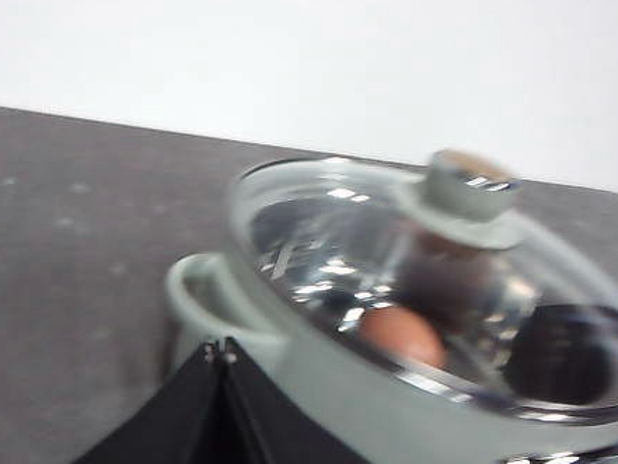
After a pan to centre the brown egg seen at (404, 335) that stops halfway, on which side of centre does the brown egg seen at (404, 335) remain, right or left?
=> right
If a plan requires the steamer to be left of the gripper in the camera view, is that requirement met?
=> no
